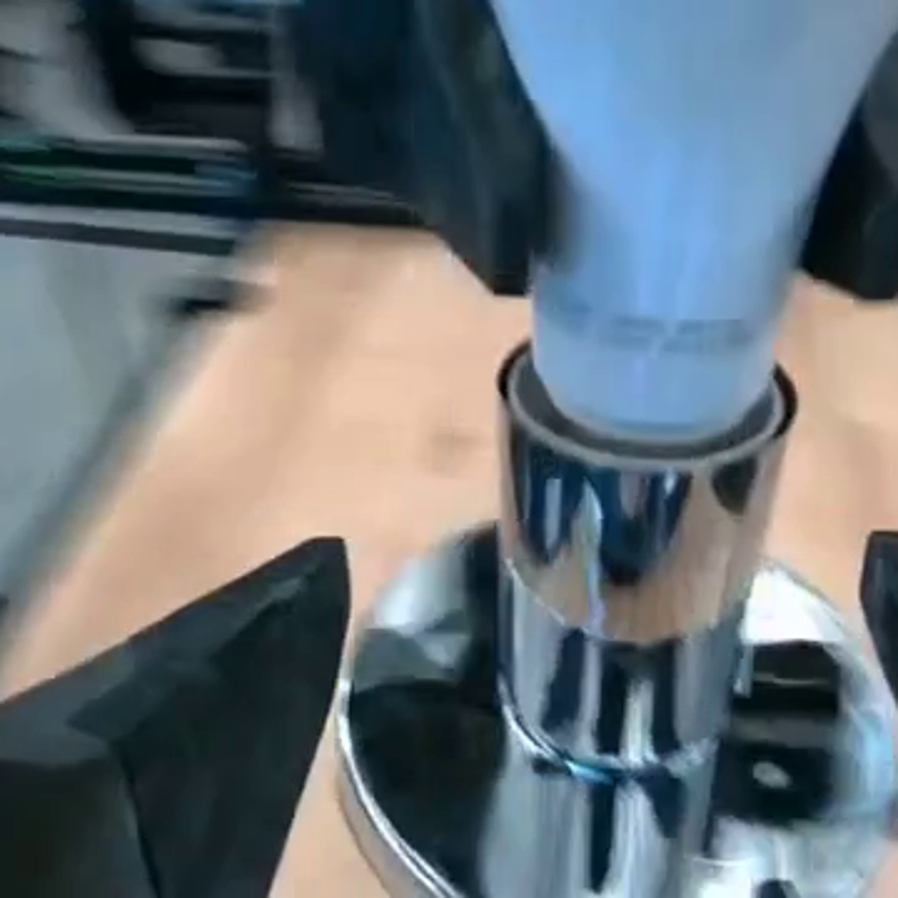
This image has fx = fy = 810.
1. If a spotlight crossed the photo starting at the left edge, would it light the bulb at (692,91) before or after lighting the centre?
After.
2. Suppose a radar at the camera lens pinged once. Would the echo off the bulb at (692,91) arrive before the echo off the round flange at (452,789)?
Yes.
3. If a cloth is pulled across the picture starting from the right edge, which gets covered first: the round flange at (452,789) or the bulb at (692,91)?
The bulb.
